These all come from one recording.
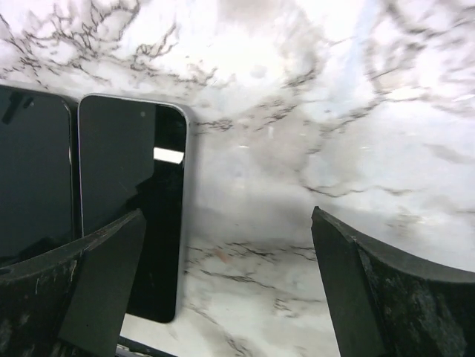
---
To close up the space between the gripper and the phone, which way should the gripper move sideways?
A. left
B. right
A. left
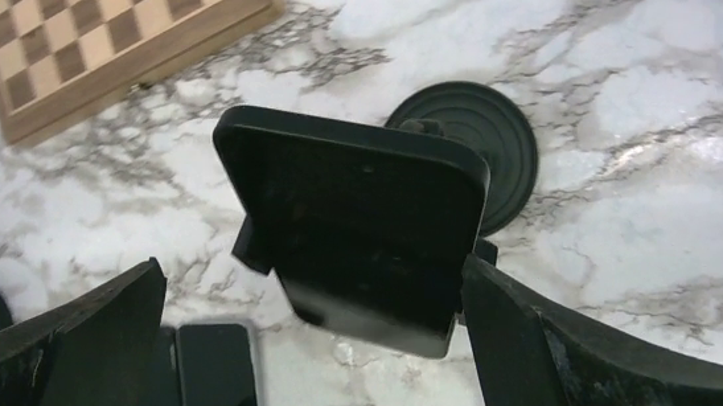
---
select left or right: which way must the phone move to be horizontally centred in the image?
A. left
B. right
B. right
